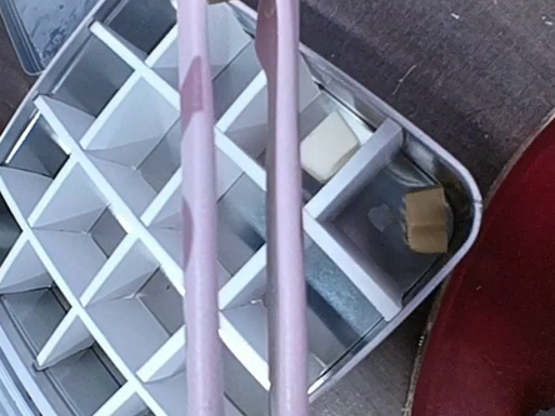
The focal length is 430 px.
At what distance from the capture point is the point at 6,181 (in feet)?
0.60

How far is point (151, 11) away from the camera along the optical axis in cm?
18.6

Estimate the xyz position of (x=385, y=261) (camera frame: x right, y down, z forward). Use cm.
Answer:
(4.6, 2.3, 17.5)

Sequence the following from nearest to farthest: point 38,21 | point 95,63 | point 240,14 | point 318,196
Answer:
point 318,196 → point 240,14 → point 95,63 → point 38,21

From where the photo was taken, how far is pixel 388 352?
0.17m

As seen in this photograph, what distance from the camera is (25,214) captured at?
0.18 m

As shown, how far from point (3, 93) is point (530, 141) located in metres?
0.32

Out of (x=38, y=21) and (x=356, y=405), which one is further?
(x=38, y=21)

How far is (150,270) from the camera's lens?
0.19 m

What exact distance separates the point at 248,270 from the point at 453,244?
7.1cm

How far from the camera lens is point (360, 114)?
0.513 feet

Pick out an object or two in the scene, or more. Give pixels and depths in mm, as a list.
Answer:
- red plate [486, 380]: 157 mm

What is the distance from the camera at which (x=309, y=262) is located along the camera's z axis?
0.601 feet

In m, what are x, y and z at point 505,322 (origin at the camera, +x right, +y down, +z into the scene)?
(0.097, 0.048, 0.158)

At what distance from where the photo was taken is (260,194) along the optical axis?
19.1 centimetres

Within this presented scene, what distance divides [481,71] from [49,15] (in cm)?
27.5

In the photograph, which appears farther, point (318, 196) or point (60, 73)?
point (60, 73)

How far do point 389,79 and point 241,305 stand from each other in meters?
0.12
